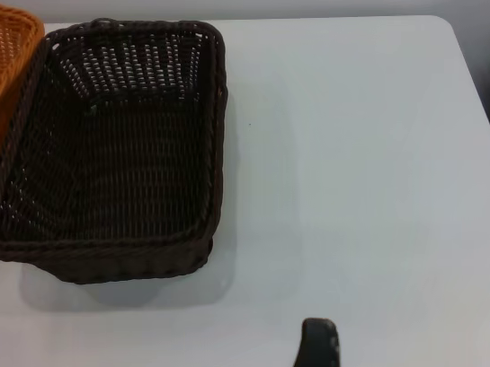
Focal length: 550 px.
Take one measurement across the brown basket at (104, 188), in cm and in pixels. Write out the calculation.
Real size ≈ 19.6 cm
Edges: (3, 145), (221, 156)
Size in the image = √((221 - 3)² + (156 - 145)²) = 218 px
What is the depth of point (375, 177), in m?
0.570
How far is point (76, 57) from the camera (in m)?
0.605
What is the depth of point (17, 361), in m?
0.466
